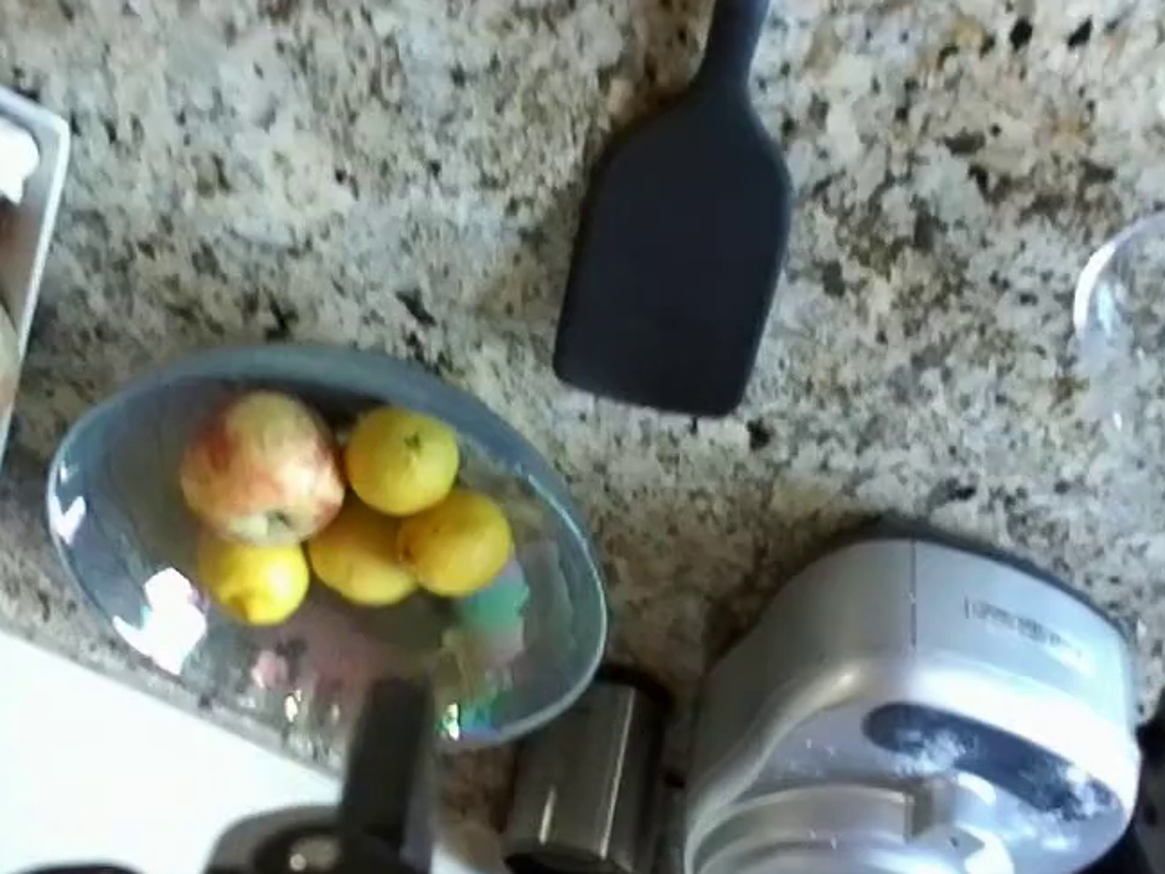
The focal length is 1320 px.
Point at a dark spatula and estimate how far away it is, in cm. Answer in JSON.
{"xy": [682, 234], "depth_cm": 58.4}
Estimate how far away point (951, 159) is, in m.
0.549
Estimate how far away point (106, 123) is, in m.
0.613
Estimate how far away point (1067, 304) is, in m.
0.590
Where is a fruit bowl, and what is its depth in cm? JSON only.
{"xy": [507, 648], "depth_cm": 74.2}
